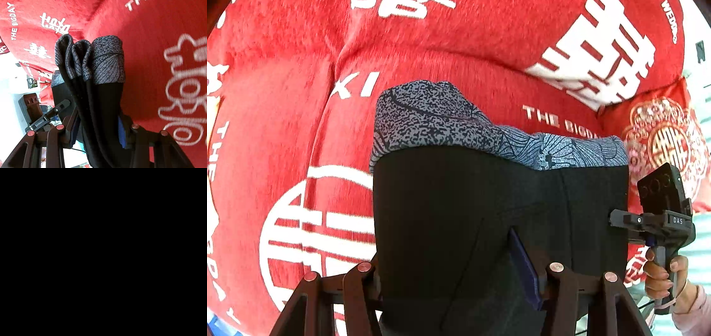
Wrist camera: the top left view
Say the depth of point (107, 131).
97 mm

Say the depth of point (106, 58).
96 mm

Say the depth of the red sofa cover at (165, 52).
131 mm

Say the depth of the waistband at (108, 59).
96 mm

